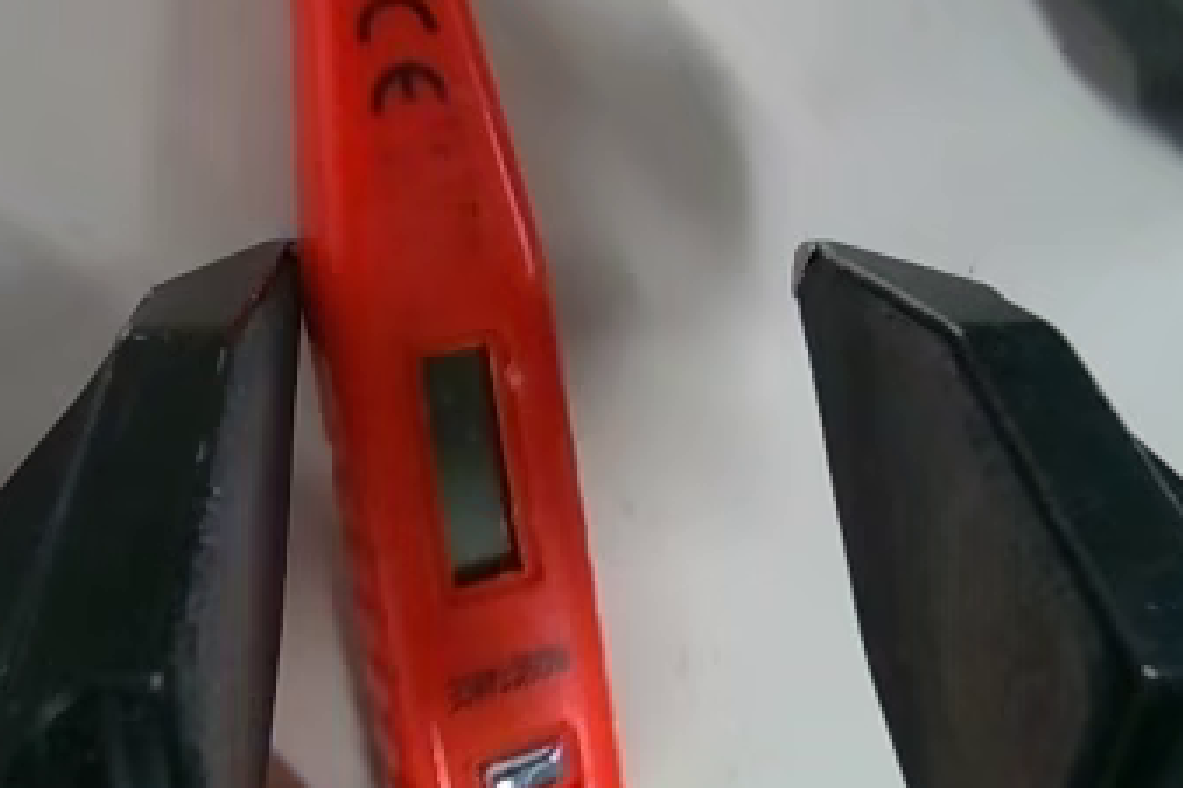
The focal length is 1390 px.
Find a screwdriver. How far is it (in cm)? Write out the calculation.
Pixel: (425, 267)
Opposite edges: (303, 212), (518, 179)
Apparent size = √((518 − 303)² + (212 − 179)²) = 218 px
Actual size ≈ 1.6 cm
Depth = focal length × actual size / apparent size = 1390 × 1.6 / 218 = 10.2 cm
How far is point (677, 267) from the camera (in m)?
0.115
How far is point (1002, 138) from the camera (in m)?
0.121
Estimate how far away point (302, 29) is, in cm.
9.6
